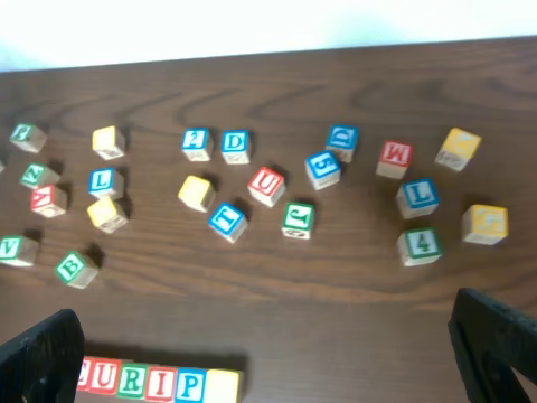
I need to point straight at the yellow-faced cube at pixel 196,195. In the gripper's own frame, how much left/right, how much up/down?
left 7.2 centimetres / down 10.0 centimetres
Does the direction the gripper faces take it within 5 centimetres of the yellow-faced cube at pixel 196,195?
no
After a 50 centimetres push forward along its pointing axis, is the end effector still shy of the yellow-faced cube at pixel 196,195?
no
